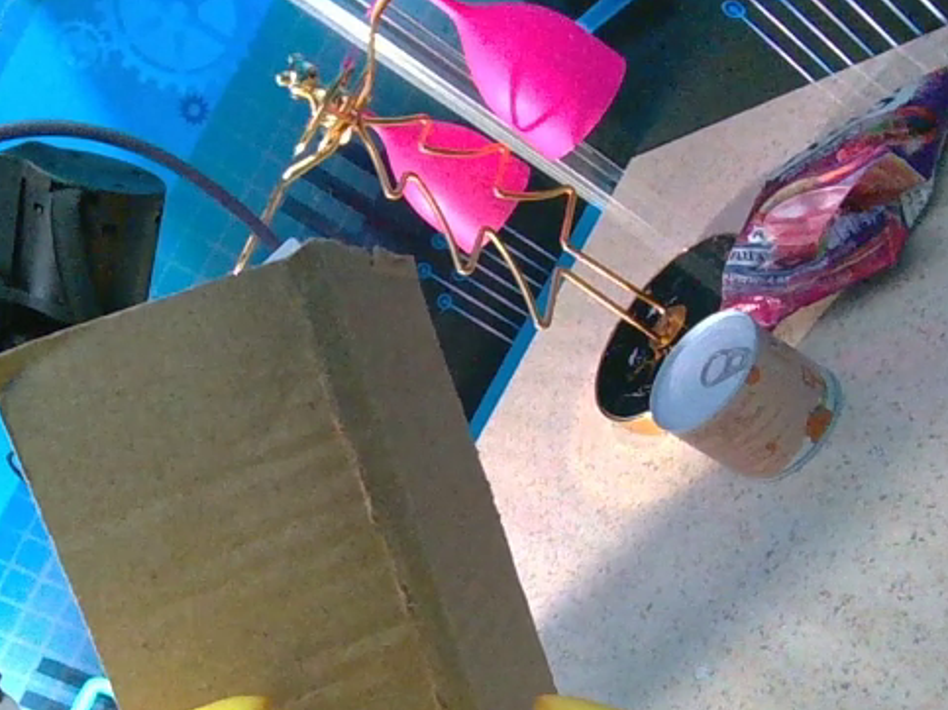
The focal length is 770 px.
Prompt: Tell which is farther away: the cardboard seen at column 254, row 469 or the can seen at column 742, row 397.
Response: For the cardboard seen at column 254, row 469 versus the can seen at column 742, row 397, the deeper object is the can.

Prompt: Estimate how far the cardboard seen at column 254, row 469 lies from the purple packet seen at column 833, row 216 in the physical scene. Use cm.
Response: Going straight from the purple packet seen at column 833, row 216 to the cardboard seen at column 254, row 469 covers 43.8 centimetres.

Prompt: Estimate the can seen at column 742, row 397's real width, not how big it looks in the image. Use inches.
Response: Width-wise, the can seen at column 742, row 397 comes in at 3.7 inches.

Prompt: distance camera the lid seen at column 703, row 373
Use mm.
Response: The z-distance from the camera to the lid seen at column 703, row 373 is 415 millimetres.

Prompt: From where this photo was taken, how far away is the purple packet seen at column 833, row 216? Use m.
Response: The z-distance from the camera to the purple packet seen at column 833, row 216 is 0.418 metres.

